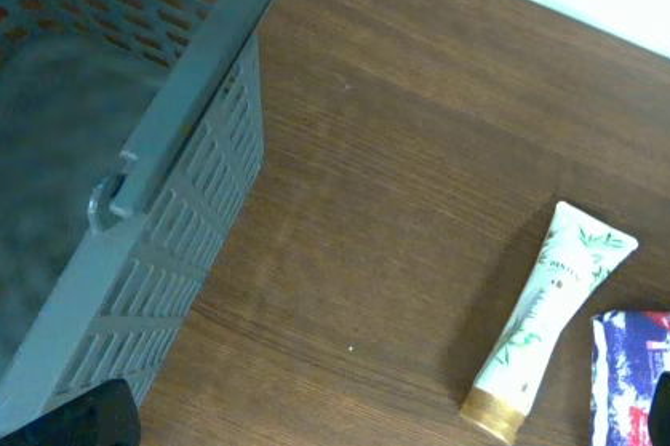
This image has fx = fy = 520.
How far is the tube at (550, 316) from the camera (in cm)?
45.5
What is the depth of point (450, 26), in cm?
52.6
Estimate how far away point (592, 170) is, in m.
0.504
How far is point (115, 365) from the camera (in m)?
0.288
